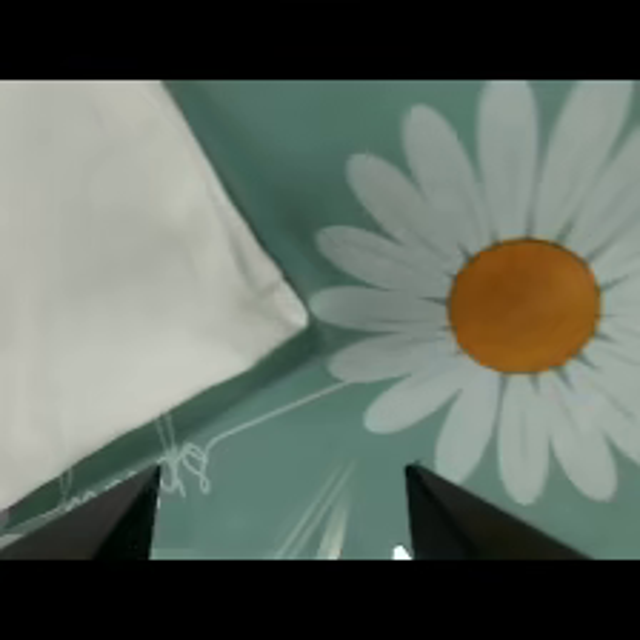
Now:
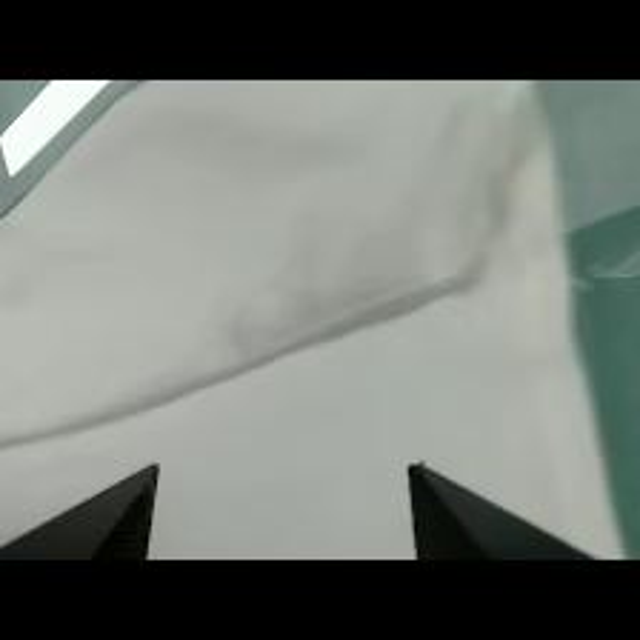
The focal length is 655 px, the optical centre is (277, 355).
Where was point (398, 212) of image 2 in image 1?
out of view
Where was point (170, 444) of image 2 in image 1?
out of view
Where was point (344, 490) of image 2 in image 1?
[53, 394]
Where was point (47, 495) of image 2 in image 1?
out of view
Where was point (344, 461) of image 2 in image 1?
[43, 364]
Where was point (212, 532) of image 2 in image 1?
out of view
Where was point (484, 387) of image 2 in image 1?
[137, 251]
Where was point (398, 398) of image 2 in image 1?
[67, 283]
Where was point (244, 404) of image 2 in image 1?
out of view
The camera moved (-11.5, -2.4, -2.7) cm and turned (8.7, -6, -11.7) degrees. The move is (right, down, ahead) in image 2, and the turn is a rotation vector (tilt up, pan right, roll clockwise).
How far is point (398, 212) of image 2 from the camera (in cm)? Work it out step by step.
Match in image 1: out of view, so can't triangulate
Depth by eye ≈ 30.6 cm
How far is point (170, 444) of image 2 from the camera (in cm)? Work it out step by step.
Match in image 1: out of view, so can't triangulate
Depth by eye ≈ 41.3 cm
